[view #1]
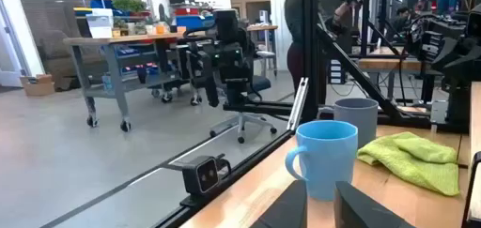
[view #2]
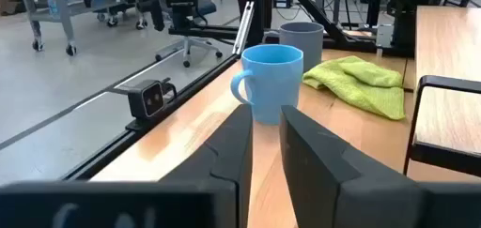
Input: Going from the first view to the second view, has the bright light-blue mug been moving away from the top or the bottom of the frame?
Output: the bottom
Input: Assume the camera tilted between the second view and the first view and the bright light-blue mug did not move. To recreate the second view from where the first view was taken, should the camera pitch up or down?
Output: down
